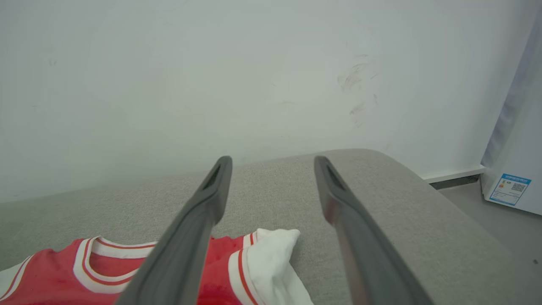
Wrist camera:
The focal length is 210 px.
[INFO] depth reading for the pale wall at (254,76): 51.9 centimetres
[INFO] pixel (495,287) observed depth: 18.3 centimetres
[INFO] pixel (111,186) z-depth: 42.0 centimetres
